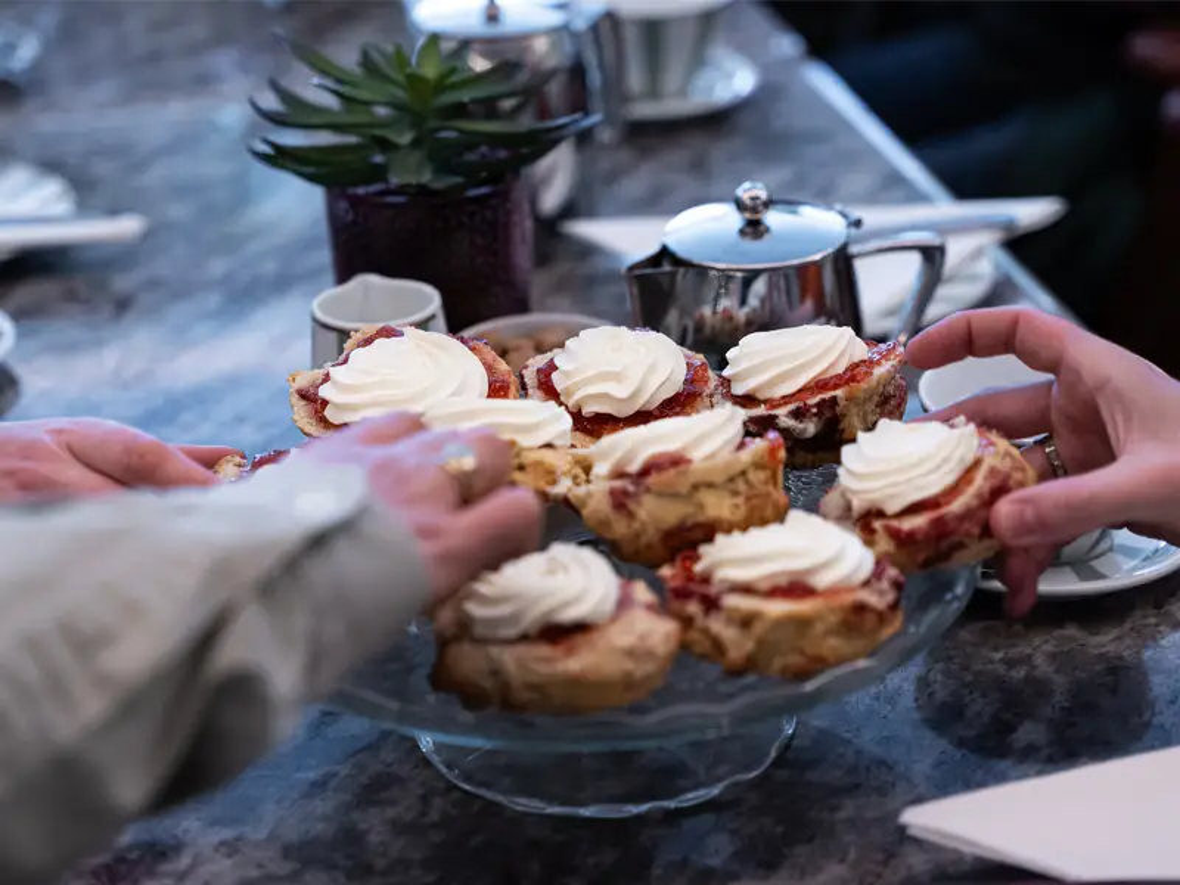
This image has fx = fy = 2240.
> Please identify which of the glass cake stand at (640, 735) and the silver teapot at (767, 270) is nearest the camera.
the glass cake stand
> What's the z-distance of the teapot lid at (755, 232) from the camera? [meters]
1.123 meters
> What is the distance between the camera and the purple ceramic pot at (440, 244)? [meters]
1.187 meters
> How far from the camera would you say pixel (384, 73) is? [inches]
46.0 inches
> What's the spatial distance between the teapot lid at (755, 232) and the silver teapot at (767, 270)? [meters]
0.030 meters
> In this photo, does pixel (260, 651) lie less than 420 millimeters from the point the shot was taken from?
no
